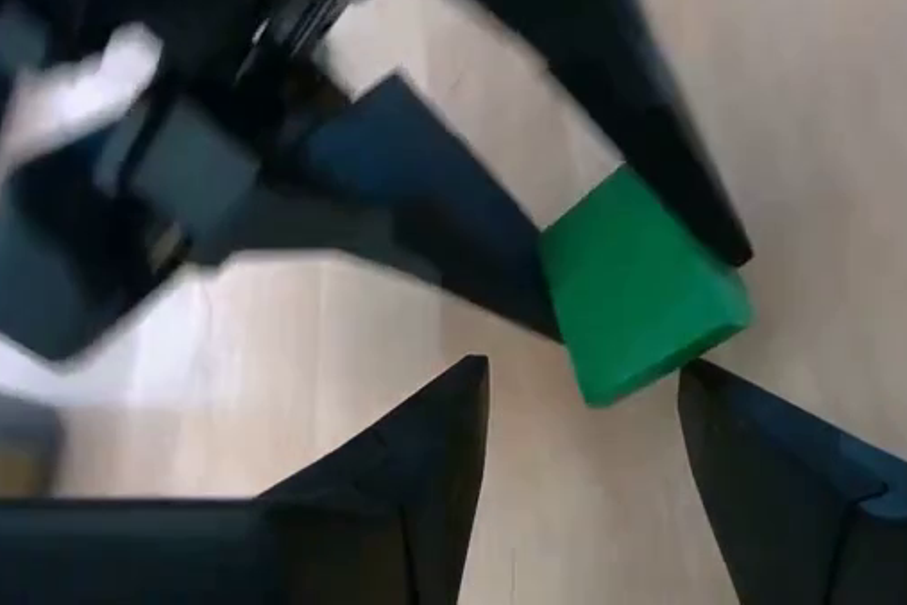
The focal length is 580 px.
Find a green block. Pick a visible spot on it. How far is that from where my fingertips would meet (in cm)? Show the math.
Where the fingertips would meet: pixel (589, 390), depth ≈ 11.0 cm
Green block: pixel (652, 301), depth ≈ 9.6 cm
Forward = object depth − fingertip depth = 9.6 − 11.0 = -1.4 cm
Right of the fingertips ≈ 0.9 cm
Down from the fingertips ≈ -1.7 cm
Distance = √(forward² + right² + down²) = √((-1.4)² + 0.9² + (-1.7)²) = 2.4 cm
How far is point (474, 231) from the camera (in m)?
0.110
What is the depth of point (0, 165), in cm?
34.5
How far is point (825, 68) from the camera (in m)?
0.151
